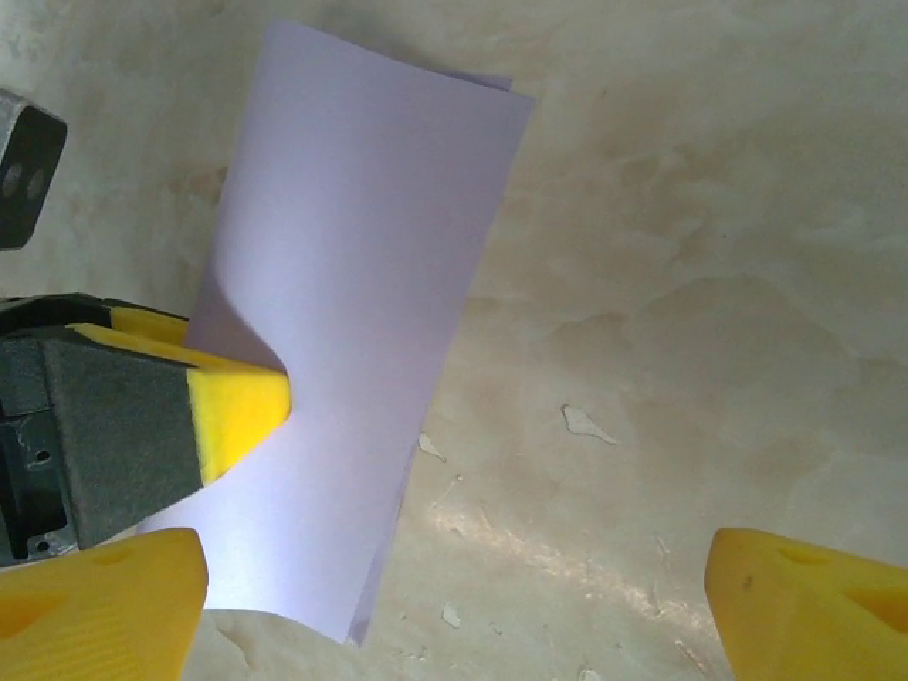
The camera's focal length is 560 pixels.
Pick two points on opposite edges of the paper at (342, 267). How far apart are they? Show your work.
Physical size ≈ 20.0 cm
Edge pixels: (247, 607), (400, 64)
Size in pixels = √((400 - 247)² + (607 - 64)²) = 564 px
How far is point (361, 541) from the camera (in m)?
0.20
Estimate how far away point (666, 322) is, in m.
0.14
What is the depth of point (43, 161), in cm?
17.0
